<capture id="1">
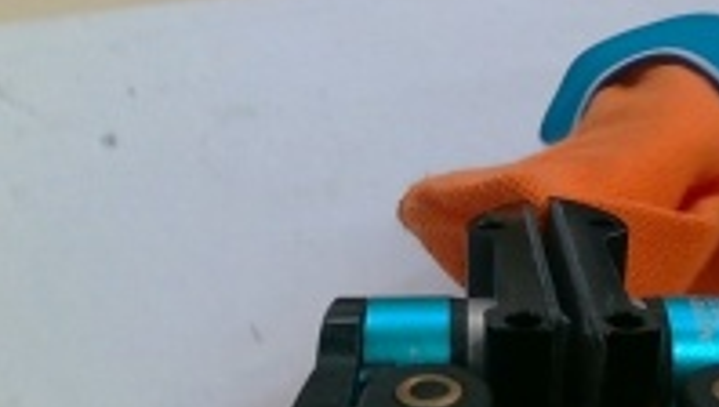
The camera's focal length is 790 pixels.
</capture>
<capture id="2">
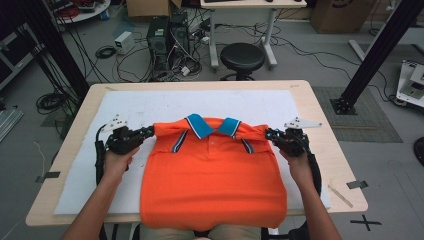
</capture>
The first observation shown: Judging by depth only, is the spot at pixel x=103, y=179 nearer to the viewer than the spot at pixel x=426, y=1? yes
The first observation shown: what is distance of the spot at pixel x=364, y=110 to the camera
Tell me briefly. 31.6 centimetres.
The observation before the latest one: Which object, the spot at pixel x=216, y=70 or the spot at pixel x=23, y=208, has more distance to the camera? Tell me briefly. the spot at pixel x=216, y=70
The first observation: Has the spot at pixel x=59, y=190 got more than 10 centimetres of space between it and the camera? yes
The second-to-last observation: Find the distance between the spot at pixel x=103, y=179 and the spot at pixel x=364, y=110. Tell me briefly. Estimated: 10.2 centimetres.
